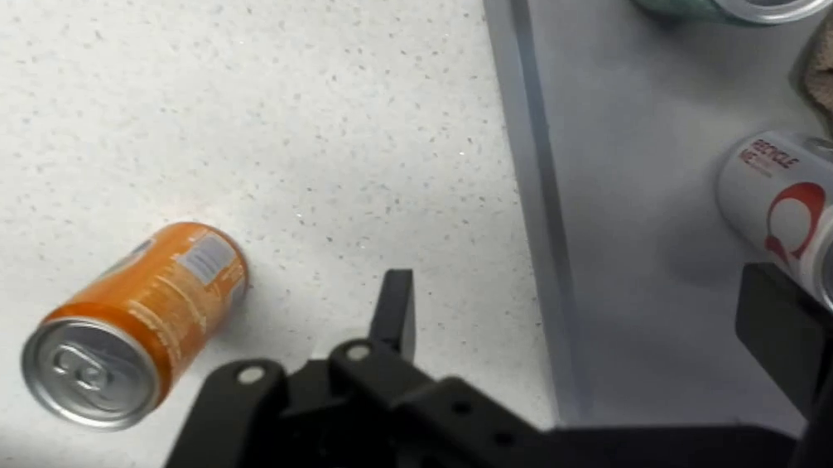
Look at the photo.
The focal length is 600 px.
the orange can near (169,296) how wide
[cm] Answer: 5.6 centimetres
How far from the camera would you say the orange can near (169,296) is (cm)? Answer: 26.6 centimetres
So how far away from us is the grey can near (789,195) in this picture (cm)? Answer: 24.2 centimetres
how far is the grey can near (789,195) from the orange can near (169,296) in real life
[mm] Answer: 265 millimetres
